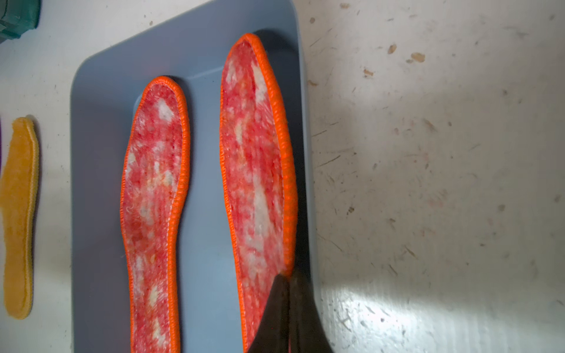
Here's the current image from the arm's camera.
To center the hidden red insole at (256, 148) on the gripper's axis, what sideways and vertical motion is required?
[A] 1.7 cm left, 5.1 cm up
[B] 1.7 cm left, 5.1 cm down
A
Depth of the hidden red insole at (256, 148) from the viewer?
[A] 22.5 cm
[B] 10.6 cm
[C] 5.0 cm
[D] 2.4 cm
B
